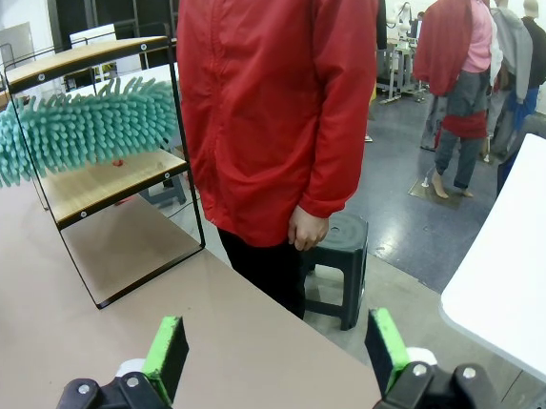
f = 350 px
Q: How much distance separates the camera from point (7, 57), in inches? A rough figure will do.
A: 146 inches
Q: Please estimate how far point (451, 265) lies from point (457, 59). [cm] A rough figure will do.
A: 125 centimeters
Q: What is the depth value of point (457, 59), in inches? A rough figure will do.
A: 71 inches
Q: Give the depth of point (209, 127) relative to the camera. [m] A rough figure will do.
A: 0.64 meters
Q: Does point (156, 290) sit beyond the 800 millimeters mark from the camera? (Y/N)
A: N
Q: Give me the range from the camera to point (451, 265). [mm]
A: 1680 millimeters
